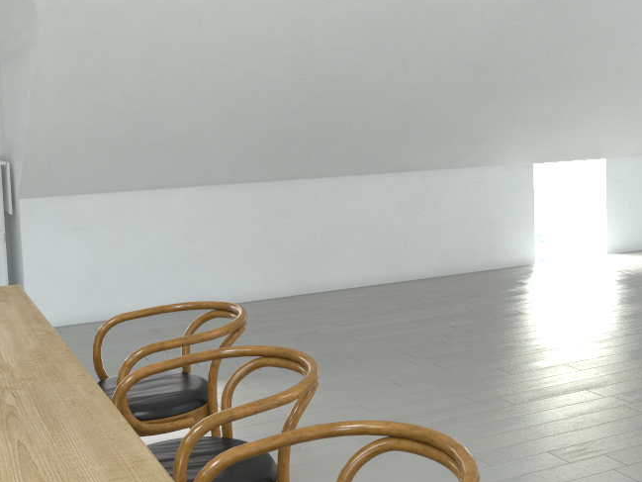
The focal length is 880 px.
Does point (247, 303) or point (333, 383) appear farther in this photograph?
point (247, 303)

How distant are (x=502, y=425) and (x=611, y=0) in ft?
11.0

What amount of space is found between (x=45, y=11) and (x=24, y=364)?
2.80 metres

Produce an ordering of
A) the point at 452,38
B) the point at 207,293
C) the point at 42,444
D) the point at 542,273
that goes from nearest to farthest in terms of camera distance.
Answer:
the point at 42,444 → the point at 452,38 → the point at 207,293 → the point at 542,273

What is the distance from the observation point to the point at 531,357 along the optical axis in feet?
16.3

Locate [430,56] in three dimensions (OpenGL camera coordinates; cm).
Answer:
(74, 124, -587)

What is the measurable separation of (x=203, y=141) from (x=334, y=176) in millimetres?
1357

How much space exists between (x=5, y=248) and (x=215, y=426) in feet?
14.8

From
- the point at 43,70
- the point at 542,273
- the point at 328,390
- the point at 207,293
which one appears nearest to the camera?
the point at 328,390

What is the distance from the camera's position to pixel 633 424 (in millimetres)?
3907

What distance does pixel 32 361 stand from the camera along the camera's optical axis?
2.24 meters

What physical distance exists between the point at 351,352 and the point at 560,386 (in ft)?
4.16

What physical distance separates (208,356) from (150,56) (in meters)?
2.89

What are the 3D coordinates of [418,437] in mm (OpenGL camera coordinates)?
(205, -411, -1871)

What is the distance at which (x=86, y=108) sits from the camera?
5283 millimetres

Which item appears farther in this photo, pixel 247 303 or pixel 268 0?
pixel 247 303

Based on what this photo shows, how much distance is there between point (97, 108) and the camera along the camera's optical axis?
5314mm

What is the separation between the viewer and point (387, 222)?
7.21 metres

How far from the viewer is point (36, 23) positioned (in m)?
4.57

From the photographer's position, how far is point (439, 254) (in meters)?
7.47

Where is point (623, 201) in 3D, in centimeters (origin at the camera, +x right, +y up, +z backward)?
(286, 38, -831)

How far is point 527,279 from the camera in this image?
7.22 m

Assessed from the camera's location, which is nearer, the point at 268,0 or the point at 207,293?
the point at 268,0
